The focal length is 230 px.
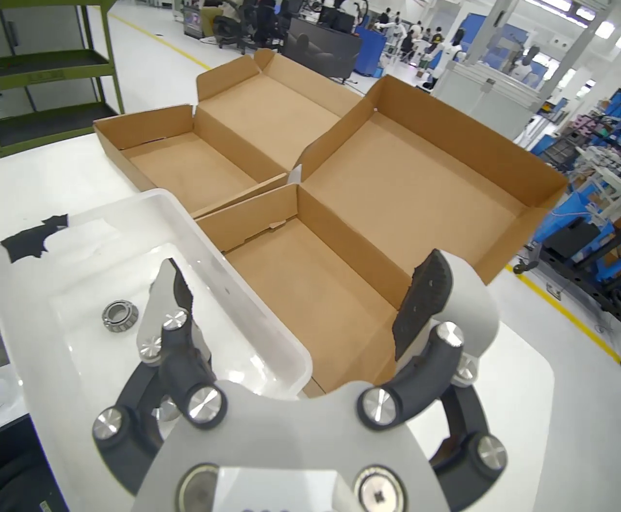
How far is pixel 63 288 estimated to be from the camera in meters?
0.291

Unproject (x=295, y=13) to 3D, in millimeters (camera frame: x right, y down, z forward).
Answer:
(-98, -3173, 2917)

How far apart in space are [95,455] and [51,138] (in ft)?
5.266

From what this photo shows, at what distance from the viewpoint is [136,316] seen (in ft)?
0.952

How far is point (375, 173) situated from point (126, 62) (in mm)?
2985

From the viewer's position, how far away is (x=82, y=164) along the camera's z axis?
425mm

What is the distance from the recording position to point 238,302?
278 mm

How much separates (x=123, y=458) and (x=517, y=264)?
206.2 cm

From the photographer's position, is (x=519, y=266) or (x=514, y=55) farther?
(x=514, y=55)

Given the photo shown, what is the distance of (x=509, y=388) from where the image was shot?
1.106 ft

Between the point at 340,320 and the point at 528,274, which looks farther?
the point at 528,274

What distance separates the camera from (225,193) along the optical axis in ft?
1.507

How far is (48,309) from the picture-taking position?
27.1cm

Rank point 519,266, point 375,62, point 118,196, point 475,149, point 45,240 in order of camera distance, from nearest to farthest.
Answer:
point 45,240
point 475,149
point 118,196
point 519,266
point 375,62

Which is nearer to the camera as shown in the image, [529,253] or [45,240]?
[45,240]

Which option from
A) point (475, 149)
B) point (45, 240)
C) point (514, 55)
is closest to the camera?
point (45, 240)

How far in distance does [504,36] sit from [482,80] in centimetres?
40.5

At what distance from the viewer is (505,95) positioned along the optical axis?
1.815 metres

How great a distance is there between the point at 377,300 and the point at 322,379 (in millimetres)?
153

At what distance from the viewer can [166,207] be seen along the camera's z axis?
0.314m

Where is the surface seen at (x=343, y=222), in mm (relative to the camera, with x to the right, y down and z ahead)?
(66, -42, 383)

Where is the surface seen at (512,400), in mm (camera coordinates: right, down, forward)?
(324, 233, 326)

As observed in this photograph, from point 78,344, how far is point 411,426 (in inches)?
16.48
